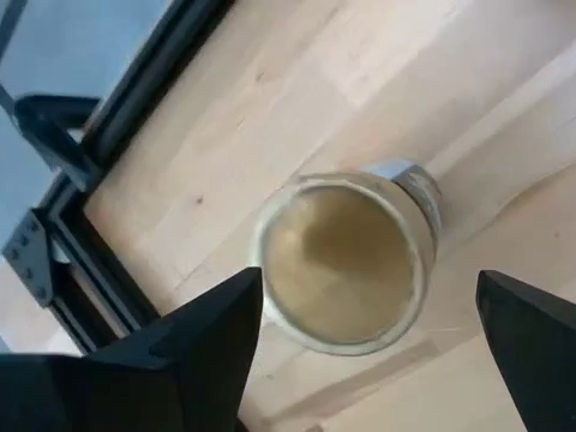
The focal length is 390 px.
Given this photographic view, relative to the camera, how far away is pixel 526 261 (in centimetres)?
19.2

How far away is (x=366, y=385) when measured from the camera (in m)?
0.249

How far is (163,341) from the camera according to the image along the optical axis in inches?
2.63

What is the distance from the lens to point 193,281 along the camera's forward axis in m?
0.295

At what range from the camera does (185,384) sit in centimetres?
6.5

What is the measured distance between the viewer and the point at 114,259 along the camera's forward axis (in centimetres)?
32.4

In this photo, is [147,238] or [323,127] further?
[147,238]

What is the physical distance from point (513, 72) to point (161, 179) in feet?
0.761

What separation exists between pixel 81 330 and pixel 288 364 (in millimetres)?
175

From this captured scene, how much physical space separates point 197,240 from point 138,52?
0.128 m

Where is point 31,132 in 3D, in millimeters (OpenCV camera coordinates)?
(-171, -56, 276)

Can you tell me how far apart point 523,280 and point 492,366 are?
0.055 m

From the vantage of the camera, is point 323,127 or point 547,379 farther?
point 323,127

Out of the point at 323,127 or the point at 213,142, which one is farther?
the point at 213,142

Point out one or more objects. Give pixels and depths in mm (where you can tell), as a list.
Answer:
- round tan-topped jar [340,264]
- black frame rail [118,114]: 273 mm

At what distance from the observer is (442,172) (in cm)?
20.3

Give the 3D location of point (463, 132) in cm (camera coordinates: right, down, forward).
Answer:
(9.2, -4.3, 19.5)

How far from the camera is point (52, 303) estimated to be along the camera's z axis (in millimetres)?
336
